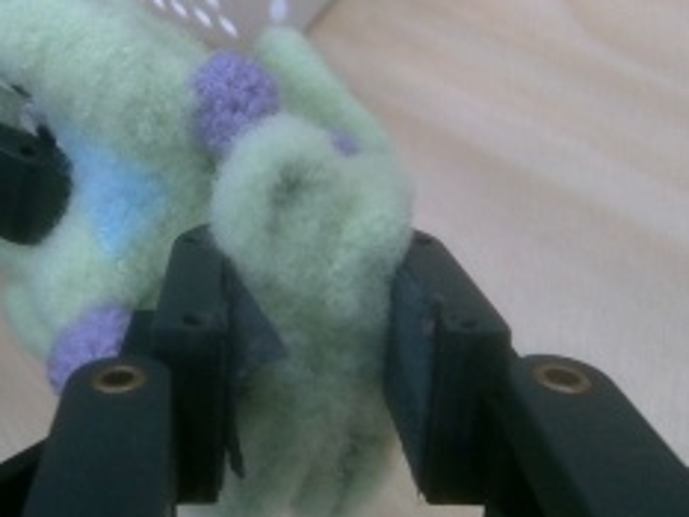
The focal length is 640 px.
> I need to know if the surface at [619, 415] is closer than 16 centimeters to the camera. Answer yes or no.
Yes.
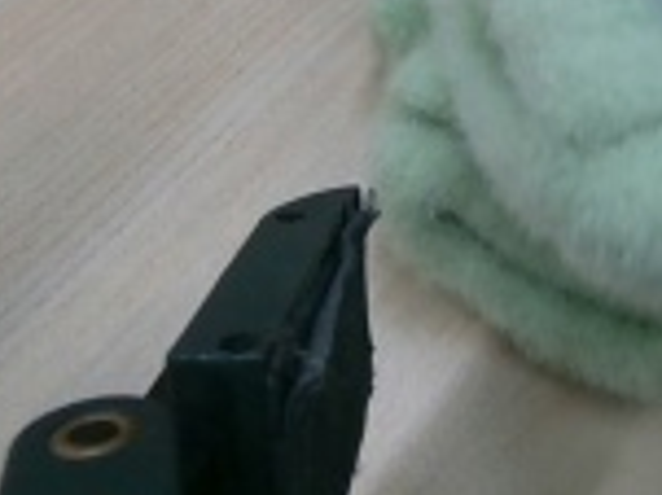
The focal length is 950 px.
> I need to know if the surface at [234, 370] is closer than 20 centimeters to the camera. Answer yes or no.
Yes.
